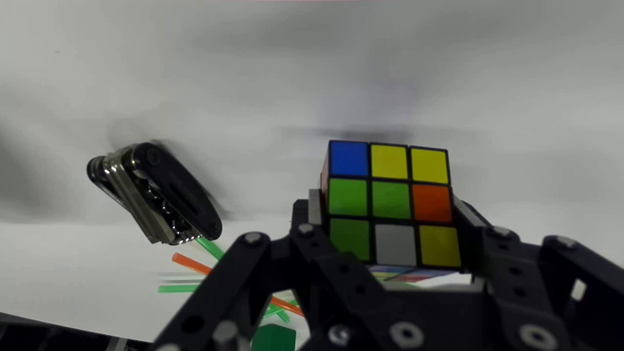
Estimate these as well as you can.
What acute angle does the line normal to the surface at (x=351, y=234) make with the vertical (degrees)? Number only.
80
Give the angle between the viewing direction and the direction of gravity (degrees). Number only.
51
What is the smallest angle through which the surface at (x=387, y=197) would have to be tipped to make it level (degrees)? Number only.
77
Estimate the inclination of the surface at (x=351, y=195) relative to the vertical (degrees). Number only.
13
